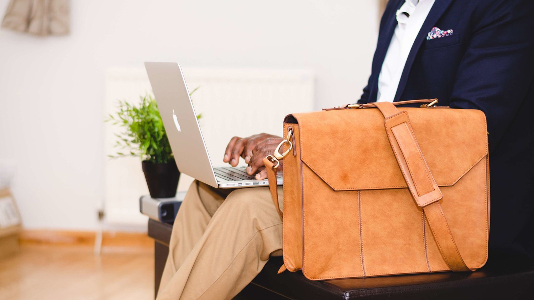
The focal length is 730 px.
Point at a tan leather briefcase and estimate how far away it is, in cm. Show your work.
Pixel: (384, 190)
Opposite edges: (273, 196), (488, 183)
Size in pixels = √((488 - 273)² + (196 - 183)²) = 215 px
Physical size ≈ 37.6 cm
Depth = focal length × physical size / size in pixels = 730 × 37.6 / 215 = 127.7 cm
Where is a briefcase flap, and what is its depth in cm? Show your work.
Pixel: (373, 154)
Opposite edges: (301, 148), (487, 143)
Size in pixels = √((487 - 301)² + (148 - 143)²) = 186 px
Physical size ≈ 32.4 cm
Depth = focal length × physical size / size in pixels = 730 × 32.4 / 186 = 127.2 cm
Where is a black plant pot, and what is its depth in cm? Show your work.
Pixel: (161, 178)
Opposite edges: (146, 160), (173, 196)
Size in pixels = √((173 - 146)² + (196 - 160)²) = 45 px
Physical size ≈ 12.5 cm
Depth = focal length × physical size / size in pixels = 730 × 12.5 / 45 = 202.8 cm
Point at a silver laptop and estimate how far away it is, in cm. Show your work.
Pixel: (190, 130)
Opposite edges: (146, 62), (227, 187)
Size in pixels = √((227 - 146)² + (187 - 62)²) = 149 px
Physical size ≈ 31.2 cm
Depth = focal length × physical size / size in pixels = 730 × 31.2 / 149 = 152.9 cm
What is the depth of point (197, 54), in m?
2.726
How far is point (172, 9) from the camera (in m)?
2.711
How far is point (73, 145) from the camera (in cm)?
278.4
